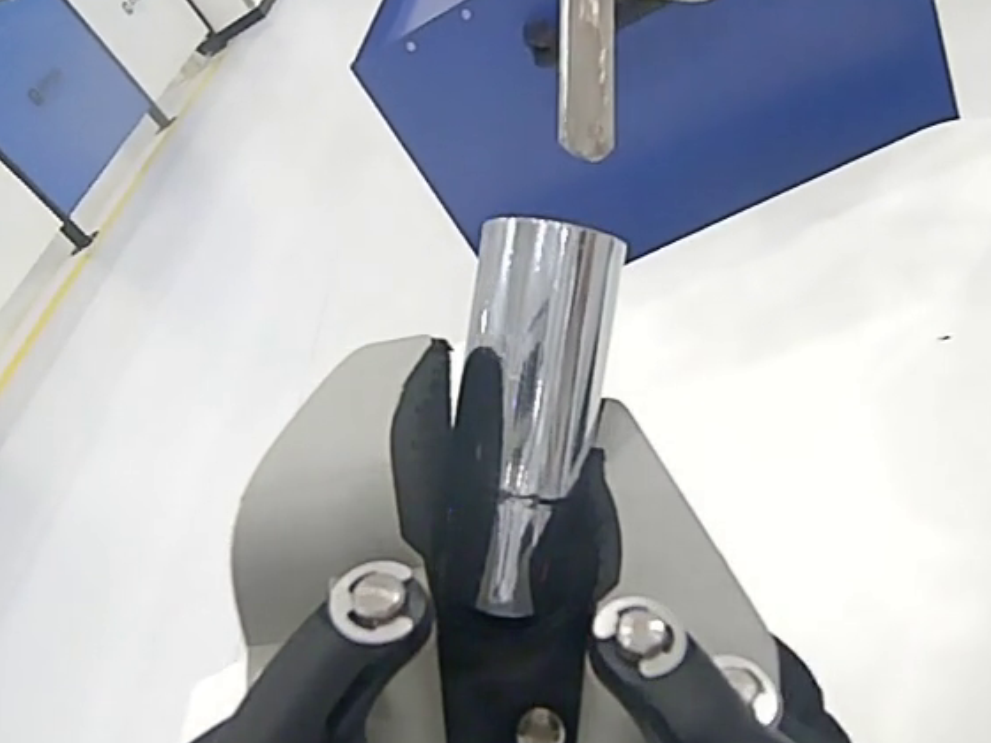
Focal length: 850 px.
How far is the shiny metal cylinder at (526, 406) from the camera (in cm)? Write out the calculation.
Actual size ≈ 5.2 cm
Endpoints: (493, 613), (556, 221)
Size in pixels = √((556 − 493)² + (613 − 221)²) = 397 px
Distance = focal length × actual size ÷ size in pixels = 850 × 5.2 ÷ 397 = 11.1 cm
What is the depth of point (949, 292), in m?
0.485
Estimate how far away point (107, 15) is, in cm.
505.9
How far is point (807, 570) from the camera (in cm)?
41.3
